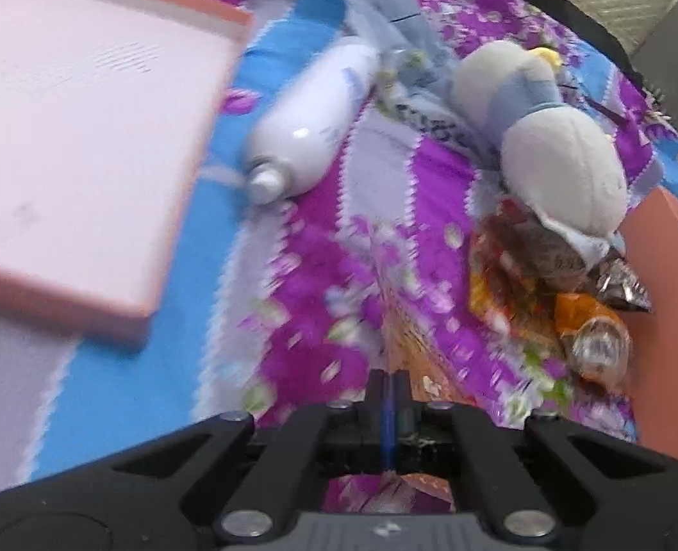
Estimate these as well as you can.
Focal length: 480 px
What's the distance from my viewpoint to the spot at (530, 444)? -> About 9.0 centimetres.
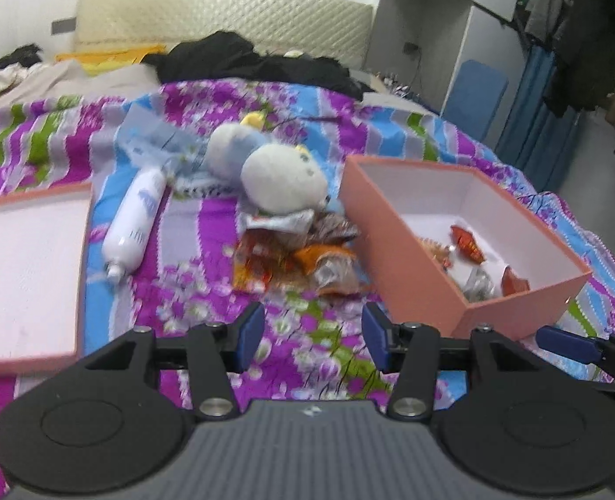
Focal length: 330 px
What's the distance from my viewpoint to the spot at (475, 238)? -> About 60.1 centimetres.
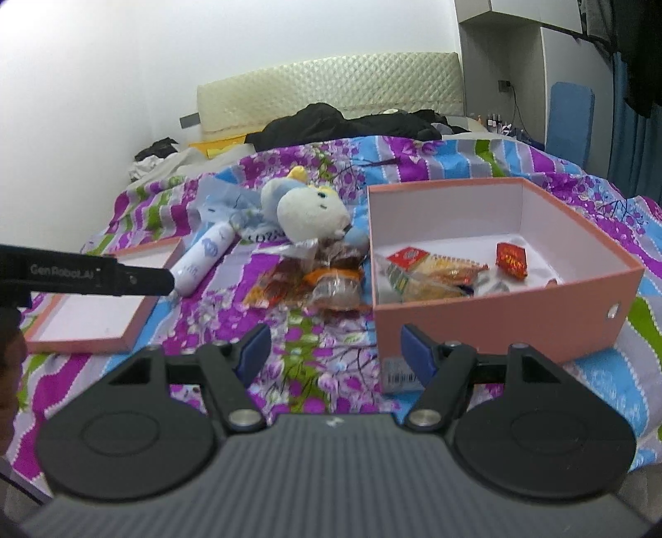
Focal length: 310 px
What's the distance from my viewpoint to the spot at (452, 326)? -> About 23.8 centimetres.
